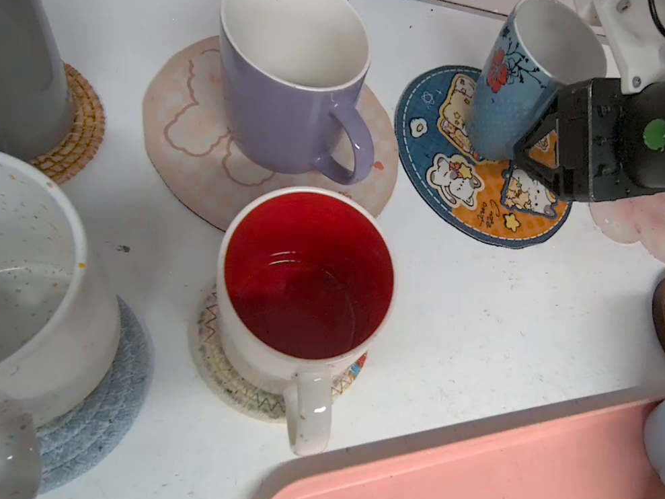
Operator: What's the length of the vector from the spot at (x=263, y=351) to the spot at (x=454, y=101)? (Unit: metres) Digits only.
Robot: 0.304
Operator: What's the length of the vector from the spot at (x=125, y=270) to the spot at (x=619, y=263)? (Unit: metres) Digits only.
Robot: 0.391
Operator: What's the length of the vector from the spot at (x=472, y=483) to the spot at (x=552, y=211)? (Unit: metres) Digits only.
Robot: 0.233
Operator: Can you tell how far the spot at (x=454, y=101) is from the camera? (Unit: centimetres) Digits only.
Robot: 41.0
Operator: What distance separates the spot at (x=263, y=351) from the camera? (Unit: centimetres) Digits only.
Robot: 19.8
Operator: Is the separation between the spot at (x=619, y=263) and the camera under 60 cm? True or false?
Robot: True
